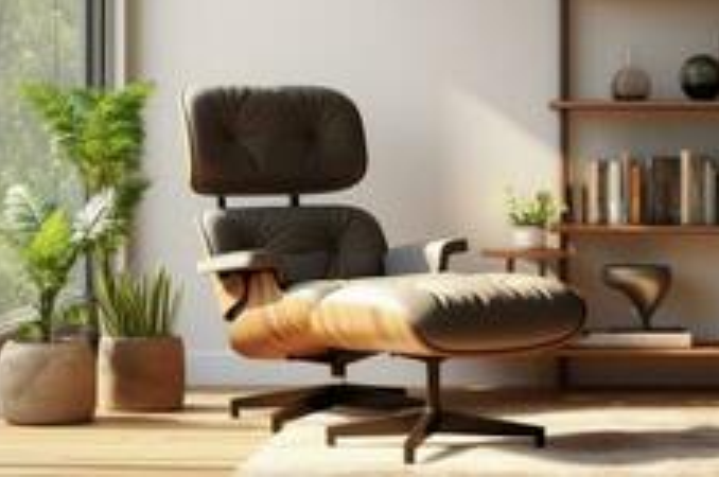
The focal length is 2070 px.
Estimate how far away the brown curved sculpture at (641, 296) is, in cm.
685.9
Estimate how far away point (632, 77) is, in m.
6.906
